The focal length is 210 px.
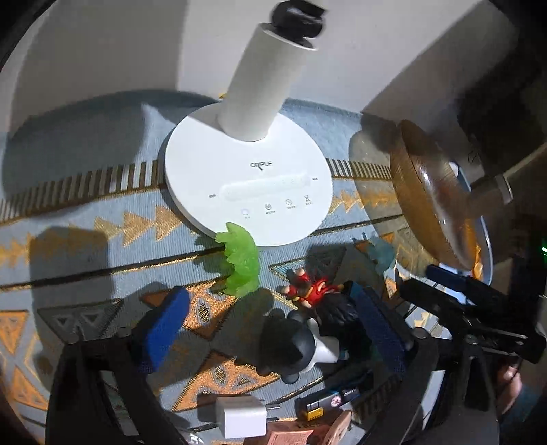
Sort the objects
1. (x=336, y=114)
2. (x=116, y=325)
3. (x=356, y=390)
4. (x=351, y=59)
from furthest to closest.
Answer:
(x=336, y=114) > (x=351, y=59) > (x=356, y=390) > (x=116, y=325)

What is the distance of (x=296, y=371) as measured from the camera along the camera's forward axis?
0.115 meters

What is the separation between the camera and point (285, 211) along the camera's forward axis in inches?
6.61

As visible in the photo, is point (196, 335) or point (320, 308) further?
point (320, 308)

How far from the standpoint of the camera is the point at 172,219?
0.477ft

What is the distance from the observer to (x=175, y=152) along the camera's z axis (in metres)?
0.145

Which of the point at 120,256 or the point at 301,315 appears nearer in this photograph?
the point at 120,256

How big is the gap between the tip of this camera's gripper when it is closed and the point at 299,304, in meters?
0.047

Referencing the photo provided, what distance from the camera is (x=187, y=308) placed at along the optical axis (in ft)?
0.354

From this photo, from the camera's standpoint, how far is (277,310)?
154 millimetres

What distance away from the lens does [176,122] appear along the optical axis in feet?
0.571

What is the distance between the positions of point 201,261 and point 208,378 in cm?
8.6

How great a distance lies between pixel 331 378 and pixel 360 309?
0.332ft

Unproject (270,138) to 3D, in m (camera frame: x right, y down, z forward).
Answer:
(-0.001, -0.087, 0.190)

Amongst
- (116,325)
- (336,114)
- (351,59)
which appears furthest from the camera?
(336,114)

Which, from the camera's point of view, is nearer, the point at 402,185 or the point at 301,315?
the point at 301,315

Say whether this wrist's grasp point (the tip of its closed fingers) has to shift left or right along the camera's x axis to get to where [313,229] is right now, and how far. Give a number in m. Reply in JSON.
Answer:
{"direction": "right", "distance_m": 0.036}

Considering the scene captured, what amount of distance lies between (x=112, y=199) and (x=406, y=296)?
319 mm

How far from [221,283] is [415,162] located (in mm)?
424

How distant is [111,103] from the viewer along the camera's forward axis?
0.470ft

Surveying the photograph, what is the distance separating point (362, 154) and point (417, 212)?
0.415 feet

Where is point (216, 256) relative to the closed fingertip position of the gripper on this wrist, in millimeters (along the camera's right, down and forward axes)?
(-40, -14, 19)

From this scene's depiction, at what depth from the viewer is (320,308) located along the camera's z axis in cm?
14.9

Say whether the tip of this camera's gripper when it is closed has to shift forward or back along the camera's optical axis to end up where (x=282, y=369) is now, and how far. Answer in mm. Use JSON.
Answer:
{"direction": "back", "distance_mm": 18}

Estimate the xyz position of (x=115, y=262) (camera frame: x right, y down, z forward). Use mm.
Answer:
(-110, 24, 117)

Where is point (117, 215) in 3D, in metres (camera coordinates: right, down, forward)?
(-0.116, -0.010, 0.127)

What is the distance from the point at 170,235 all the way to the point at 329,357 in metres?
0.149
